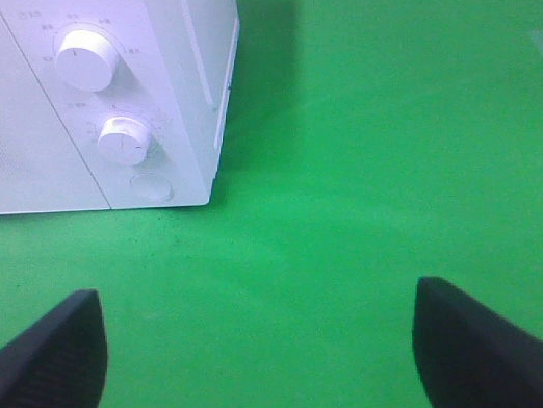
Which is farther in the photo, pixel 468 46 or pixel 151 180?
pixel 468 46

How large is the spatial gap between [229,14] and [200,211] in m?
0.241

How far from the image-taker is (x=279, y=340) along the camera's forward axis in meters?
0.384

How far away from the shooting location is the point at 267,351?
0.379m

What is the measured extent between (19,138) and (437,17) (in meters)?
0.485

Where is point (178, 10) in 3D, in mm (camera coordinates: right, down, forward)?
(-68, -140, 372)

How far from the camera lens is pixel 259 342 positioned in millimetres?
383

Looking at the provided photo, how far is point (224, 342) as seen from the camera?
1.261 feet

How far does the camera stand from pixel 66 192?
44.3cm

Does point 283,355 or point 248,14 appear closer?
point 283,355

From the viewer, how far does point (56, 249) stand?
1.456 ft

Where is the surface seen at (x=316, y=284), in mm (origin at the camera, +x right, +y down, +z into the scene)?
(35, 63, 411)

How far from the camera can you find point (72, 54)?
12.31 inches

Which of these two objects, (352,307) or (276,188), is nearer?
(352,307)

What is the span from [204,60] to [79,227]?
0.183 metres

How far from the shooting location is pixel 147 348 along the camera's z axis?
1.263 feet

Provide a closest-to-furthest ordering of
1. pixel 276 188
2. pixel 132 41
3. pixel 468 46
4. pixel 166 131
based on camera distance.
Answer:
1. pixel 132 41
2. pixel 166 131
3. pixel 276 188
4. pixel 468 46

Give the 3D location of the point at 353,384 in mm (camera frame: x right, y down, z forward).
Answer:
(55, 122, 362)

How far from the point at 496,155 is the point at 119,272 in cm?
34.9

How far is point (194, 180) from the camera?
1.395ft

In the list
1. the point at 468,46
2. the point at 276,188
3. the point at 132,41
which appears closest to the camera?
the point at 132,41

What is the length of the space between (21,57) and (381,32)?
417 mm

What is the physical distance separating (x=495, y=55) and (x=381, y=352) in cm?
36.9
